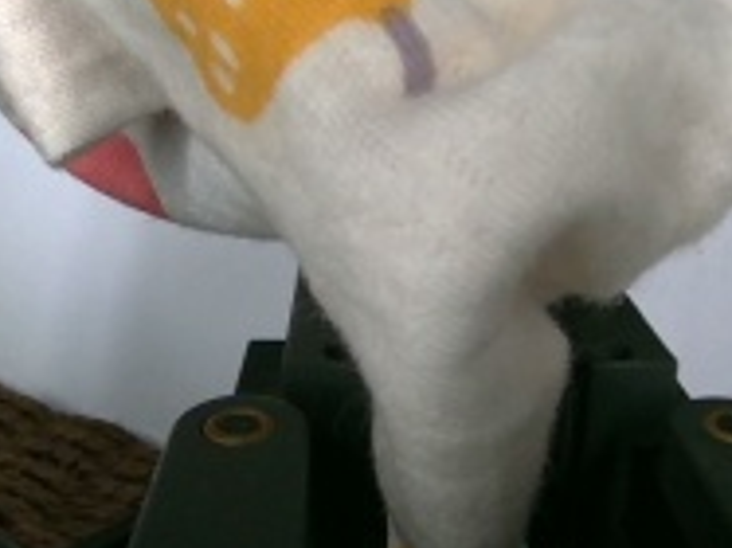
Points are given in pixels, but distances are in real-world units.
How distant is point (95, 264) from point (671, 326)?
0.172 m

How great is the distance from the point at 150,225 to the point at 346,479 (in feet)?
0.635

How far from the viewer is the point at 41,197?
269 mm

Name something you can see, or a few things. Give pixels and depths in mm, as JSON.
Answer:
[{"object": "cloth", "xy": [471, 146], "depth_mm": 59}]

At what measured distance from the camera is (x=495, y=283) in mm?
60

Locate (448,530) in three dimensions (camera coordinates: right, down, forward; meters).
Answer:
(0.007, 0.022, 0.074)

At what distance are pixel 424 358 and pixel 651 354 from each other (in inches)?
1.30

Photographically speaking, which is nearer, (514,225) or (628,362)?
(514,225)

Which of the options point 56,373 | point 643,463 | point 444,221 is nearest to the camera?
point 444,221

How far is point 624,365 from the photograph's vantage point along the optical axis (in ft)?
0.269

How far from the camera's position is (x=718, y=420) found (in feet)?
0.250

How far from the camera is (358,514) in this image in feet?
0.274

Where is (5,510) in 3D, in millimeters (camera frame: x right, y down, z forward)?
(-83, 55, 196)

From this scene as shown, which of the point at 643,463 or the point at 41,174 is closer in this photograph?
the point at 643,463

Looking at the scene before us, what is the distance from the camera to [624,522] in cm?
8.2

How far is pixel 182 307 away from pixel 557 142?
21.3cm

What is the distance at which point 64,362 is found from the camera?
10.52 inches

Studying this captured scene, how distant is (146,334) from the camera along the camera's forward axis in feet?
0.860
